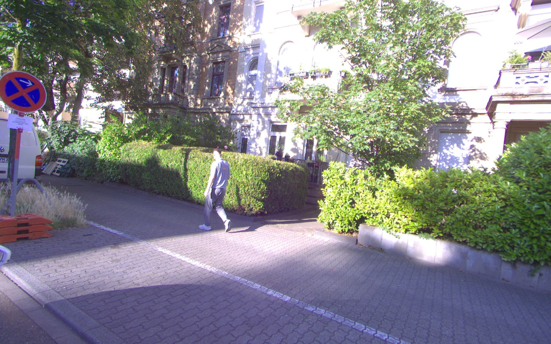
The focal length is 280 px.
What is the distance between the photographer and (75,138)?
13167 millimetres

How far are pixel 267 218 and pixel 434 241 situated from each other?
14.2 feet

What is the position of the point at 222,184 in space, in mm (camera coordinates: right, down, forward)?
(-1179, 105, 6149)

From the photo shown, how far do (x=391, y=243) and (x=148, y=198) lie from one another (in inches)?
310

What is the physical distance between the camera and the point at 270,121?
1477 centimetres

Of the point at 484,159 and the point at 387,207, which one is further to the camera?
the point at 484,159

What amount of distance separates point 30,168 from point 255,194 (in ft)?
19.6

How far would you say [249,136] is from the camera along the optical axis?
57.5 feet

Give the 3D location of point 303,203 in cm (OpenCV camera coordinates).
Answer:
(97, 86, 1038)

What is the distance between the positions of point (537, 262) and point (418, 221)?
6.04 ft

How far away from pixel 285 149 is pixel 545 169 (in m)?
10.4

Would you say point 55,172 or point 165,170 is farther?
point 55,172

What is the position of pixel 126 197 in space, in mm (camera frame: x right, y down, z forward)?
(-4951, 566, 9360)

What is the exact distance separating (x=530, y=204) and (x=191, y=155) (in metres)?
7.87

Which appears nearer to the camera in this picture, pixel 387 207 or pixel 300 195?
pixel 387 207

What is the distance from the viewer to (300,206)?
10099 millimetres

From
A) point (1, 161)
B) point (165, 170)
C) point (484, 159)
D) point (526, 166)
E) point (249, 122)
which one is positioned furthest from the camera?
point (249, 122)

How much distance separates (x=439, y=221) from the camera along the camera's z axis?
537 cm

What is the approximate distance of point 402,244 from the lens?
5.84 meters

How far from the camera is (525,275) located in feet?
15.8

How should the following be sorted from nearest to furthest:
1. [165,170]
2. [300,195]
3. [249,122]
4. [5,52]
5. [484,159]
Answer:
[5,52], [165,170], [300,195], [484,159], [249,122]

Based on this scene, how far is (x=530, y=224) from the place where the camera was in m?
4.55

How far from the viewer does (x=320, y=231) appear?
6712 mm
